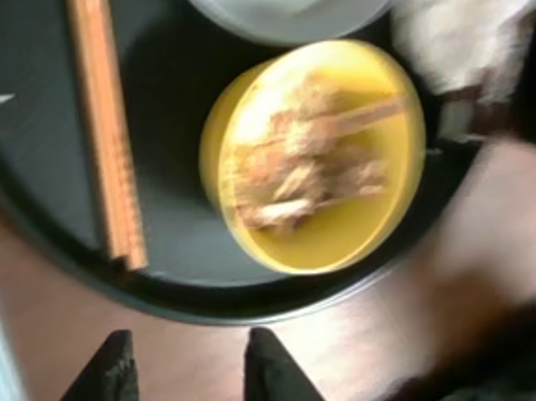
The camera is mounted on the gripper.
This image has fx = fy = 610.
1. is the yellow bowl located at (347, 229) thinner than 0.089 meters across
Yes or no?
no
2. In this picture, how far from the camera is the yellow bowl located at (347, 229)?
~34.7 centimeters
